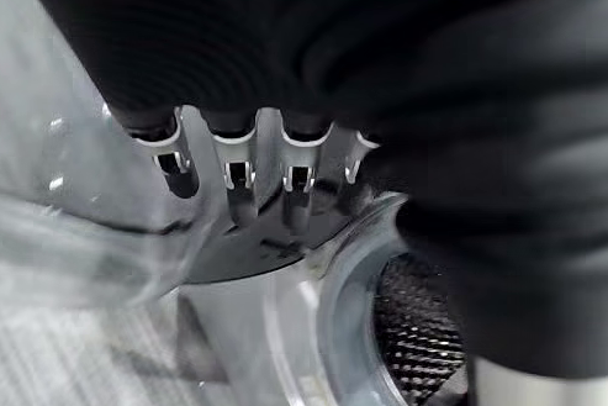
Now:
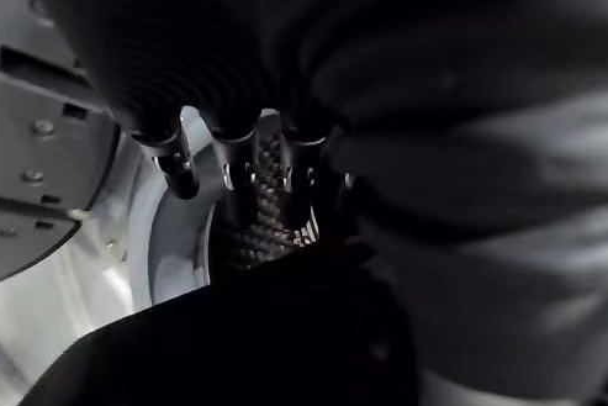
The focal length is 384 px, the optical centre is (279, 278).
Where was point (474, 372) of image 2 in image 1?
on the gripper
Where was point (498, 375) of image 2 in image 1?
on the gripper
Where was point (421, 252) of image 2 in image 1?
on the gripper
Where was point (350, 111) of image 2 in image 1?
on the gripper
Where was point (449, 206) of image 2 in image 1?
on the gripper
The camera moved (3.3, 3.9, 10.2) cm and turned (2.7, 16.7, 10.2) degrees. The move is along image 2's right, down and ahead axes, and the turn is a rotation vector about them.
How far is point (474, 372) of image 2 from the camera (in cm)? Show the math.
In image 1: it moves with the camera, so can't triangulate
Depth by eye ~ 7.3 cm
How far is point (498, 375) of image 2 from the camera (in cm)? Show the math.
In image 1: it moves with the camera, so can't triangulate
Depth by eye ~ 7.1 cm
